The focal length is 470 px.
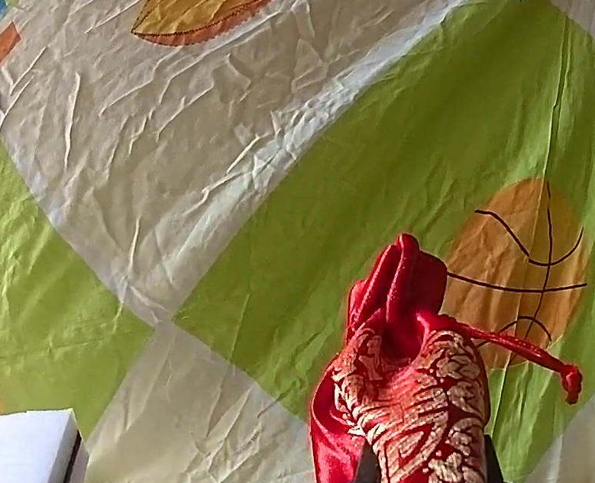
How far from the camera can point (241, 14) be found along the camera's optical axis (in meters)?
0.377

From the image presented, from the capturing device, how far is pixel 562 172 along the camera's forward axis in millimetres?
367

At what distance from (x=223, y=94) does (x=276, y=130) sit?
56mm

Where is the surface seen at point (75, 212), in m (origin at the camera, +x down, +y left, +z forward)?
(-0.032, 0.190, 0.368)

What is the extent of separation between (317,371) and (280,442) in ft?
0.237

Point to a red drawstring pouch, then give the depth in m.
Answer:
(409, 413), 0.097 m

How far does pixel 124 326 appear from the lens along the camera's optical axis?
37.1cm

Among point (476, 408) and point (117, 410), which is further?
point (117, 410)

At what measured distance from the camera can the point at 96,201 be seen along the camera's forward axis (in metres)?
0.369

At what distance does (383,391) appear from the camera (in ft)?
0.362

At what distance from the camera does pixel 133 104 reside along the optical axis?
37.3 cm

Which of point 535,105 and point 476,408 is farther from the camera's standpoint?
point 535,105

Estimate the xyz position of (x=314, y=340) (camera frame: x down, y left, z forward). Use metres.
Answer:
(0.082, -0.013, 0.384)

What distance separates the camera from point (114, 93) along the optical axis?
0.374 meters

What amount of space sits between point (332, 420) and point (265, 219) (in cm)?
26.2

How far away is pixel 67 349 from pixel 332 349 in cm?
23.5

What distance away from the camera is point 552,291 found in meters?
0.361
